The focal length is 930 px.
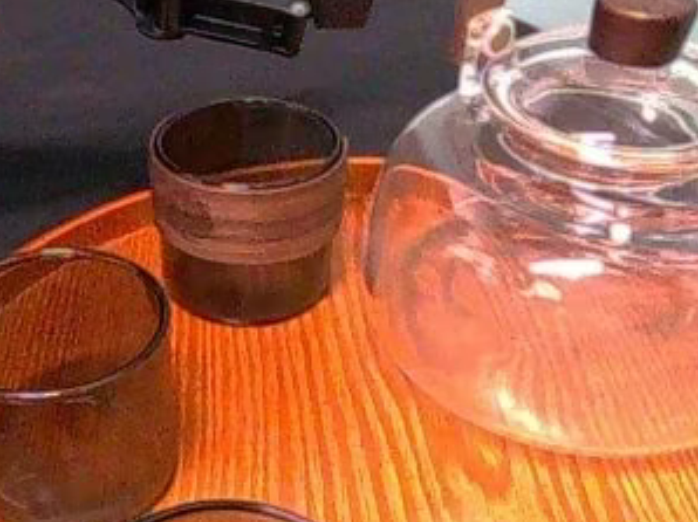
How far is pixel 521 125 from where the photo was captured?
0.281 meters

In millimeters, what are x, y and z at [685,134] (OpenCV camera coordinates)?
(89, -33, 274)

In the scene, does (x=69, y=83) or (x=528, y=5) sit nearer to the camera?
(x=69, y=83)

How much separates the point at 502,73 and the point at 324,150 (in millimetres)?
78

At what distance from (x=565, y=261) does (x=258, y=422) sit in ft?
0.350

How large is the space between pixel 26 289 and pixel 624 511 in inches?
7.54

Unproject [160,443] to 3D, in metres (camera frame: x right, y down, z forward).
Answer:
(-0.055, 0.053, 0.261)

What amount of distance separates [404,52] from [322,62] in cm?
5.1

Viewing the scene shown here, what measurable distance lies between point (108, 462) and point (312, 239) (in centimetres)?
12.1

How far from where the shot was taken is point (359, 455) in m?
0.290

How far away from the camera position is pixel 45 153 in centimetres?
45.8

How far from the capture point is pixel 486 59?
31.6 centimetres

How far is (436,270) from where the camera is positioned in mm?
292

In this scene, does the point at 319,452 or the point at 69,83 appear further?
the point at 69,83

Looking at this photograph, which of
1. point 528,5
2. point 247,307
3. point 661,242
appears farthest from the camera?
point 528,5

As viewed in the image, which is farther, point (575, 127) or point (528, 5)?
point (528, 5)

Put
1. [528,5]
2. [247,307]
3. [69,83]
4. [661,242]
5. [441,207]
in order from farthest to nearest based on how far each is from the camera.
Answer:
[528,5], [69,83], [247,307], [441,207], [661,242]

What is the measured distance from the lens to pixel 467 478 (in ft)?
0.938

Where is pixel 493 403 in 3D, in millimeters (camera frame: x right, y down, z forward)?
(43, 44, 291)

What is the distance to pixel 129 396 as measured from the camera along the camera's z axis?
0.240 metres

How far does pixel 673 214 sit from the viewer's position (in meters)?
0.267

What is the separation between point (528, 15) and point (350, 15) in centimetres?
32.5

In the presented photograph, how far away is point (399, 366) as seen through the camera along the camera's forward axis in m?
0.319
